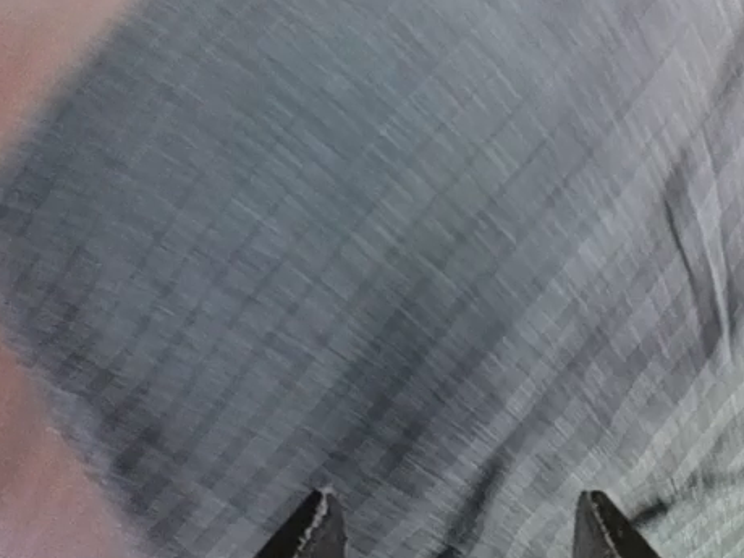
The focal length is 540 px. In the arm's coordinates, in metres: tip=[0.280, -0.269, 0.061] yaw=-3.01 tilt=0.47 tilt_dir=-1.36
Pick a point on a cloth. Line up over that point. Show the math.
Cloth: pixel (505, 180)
Where the gripper would land: (464, 442)
Gap right in the picture: about 0.010 m
Gap up in the picture: about 0.069 m
Picture right, in the arm's axes = (cos(yaw), sin(yaw)) = (cos(-3.01), sin(-3.01)) = (-0.991, -0.131)
Picture up, in the arm's axes = (-sin(yaw), cos(yaw)) = (0.131, -0.991)
Move = gap right * picture right + gap up * picture up = 0.010 * (-0.991, -0.131) + 0.069 * (0.131, -0.991) = (-0.001, -0.070) m
Goal = tip + move = (0.280, -0.269) + (-0.001, -0.070) = (0.279, -0.339) m
Distance to move = sqrt((-0.001)^2 + (-0.070)^2) = 0.070 m
Lined up to begin with (within 0.02 m)? 0.070 >= 0.02, so no
